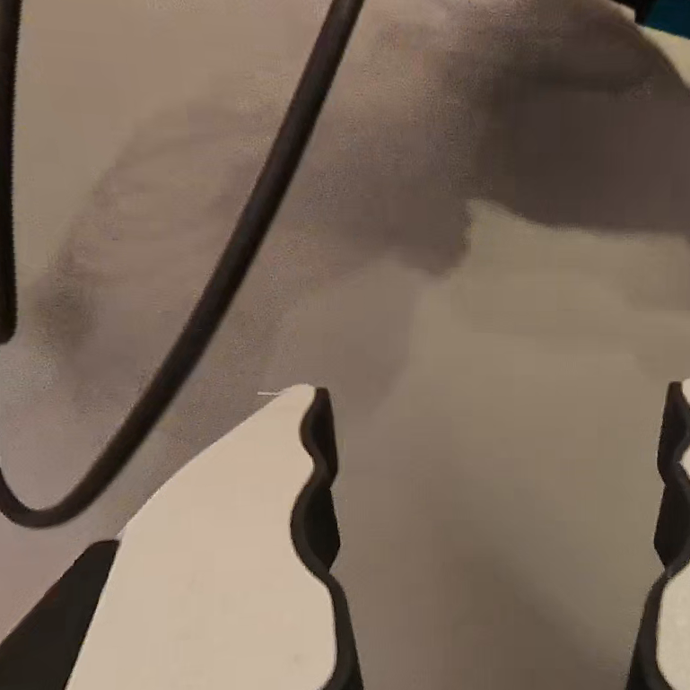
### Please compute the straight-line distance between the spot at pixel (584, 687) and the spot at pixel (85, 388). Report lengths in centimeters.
17.1 centimeters

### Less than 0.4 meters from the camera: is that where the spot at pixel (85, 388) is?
yes

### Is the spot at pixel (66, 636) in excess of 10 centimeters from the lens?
no

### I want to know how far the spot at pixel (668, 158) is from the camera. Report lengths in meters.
0.268 meters

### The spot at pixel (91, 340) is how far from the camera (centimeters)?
23.7 centimeters

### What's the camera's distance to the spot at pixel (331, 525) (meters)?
0.108 meters

